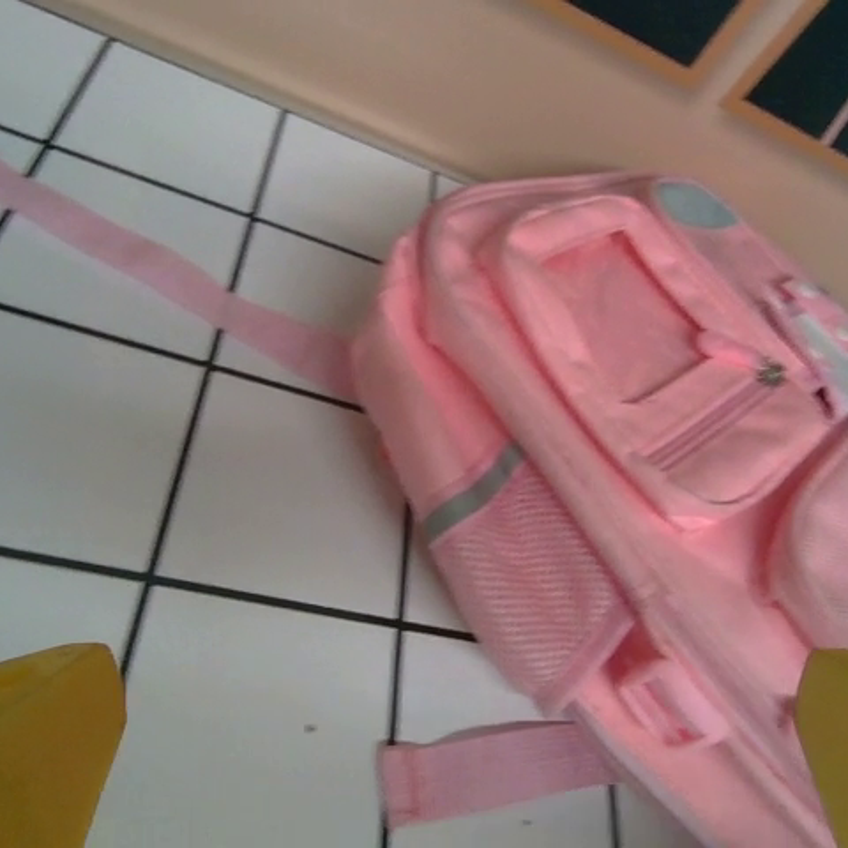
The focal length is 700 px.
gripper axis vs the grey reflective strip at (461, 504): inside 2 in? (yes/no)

no

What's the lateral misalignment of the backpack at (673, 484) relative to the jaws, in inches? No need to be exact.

right 3 in

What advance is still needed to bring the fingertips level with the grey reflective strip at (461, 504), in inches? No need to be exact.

approx. 6 in

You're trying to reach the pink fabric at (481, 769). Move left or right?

right

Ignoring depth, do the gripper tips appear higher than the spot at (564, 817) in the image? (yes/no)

yes

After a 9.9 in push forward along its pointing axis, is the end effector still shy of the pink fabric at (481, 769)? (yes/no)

no

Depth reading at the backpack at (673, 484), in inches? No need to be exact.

approx. 10 in

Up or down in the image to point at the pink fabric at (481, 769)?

down

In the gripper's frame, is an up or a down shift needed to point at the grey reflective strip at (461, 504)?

down

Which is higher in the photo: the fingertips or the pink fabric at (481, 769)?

the fingertips

